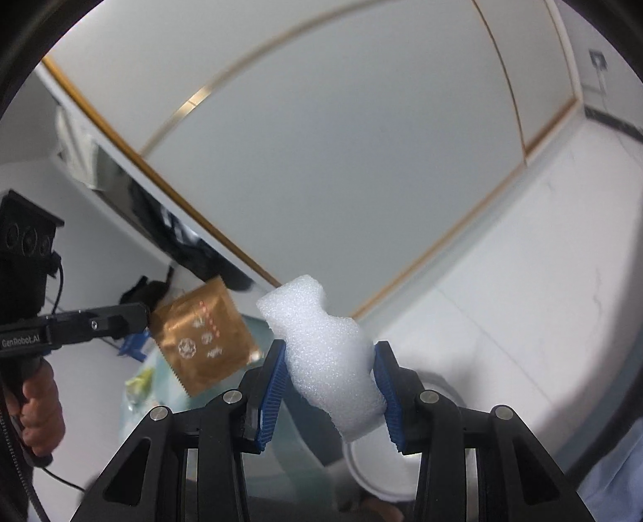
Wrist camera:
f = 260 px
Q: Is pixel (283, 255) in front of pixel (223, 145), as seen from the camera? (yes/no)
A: no
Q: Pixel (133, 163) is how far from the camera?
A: ~299 mm
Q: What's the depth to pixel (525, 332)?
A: ~435 mm
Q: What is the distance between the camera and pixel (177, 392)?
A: ~351 mm
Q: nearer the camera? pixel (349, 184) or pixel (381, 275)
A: pixel (349, 184)
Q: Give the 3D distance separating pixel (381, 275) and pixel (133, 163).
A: ~562 mm
